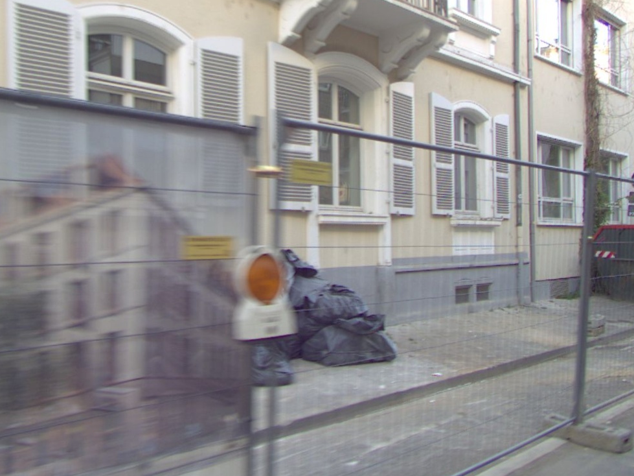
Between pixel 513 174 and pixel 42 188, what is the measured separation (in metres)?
13.9

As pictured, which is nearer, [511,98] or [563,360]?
[563,360]

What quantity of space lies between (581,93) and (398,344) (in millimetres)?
12542

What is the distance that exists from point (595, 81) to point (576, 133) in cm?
174

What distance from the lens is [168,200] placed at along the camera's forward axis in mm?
2328

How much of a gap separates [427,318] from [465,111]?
449 centimetres

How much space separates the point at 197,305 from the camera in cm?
729

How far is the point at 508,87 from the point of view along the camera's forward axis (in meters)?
14.8

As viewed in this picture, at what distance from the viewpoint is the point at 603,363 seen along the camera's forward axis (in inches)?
341

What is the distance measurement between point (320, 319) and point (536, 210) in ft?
30.8

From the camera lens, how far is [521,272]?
15082 mm

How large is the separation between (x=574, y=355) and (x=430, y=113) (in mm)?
4895

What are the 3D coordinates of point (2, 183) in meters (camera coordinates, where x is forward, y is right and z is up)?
(1.83, -0.95, 0.16)

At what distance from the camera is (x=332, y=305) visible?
26.4 ft

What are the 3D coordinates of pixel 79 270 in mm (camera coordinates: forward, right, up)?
(2029, -780, -102)

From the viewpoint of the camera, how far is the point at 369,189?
36.9 ft

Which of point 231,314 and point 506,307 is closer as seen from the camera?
point 231,314

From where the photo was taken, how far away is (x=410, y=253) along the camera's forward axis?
38.6ft

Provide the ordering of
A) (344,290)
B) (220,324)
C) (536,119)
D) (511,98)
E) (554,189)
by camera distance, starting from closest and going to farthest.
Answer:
(220,324) < (344,290) < (511,98) < (536,119) < (554,189)

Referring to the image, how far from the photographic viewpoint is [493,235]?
14.1 metres

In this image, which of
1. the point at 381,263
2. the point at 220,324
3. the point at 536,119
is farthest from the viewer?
the point at 536,119

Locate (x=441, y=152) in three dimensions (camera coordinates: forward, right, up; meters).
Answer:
(12.56, 2.27, 1.54)

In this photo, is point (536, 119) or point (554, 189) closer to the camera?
point (536, 119)
